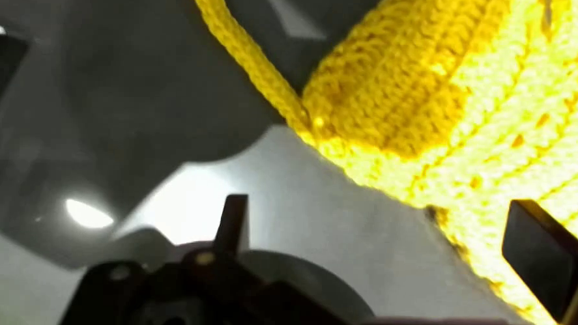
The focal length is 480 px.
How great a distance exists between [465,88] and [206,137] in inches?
4.51

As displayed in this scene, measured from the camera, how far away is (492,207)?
211 millimetres

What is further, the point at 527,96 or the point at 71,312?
the point at 527,96

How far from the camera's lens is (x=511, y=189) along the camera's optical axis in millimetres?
205

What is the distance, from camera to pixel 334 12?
22.9 cm

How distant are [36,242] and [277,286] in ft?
0.517

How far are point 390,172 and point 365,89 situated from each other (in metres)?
0.037

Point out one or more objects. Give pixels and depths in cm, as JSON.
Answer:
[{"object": "cloth", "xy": [446, 79], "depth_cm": 19.0}]

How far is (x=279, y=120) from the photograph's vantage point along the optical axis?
23.1 cm

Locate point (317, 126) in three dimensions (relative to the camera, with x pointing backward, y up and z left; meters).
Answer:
(-0.215, 0.016, -0.013)

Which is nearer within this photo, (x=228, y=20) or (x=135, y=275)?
(x=135, y=275)

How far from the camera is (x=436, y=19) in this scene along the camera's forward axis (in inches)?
7.66

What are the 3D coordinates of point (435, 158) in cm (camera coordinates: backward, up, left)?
(-19.3, 0.2, -5.9)

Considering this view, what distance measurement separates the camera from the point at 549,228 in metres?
0.135

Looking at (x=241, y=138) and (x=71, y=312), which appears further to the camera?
(x=241, y=138)

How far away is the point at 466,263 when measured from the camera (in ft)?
0.893

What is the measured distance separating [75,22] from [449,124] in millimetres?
159

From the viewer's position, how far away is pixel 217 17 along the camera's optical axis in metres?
0.210
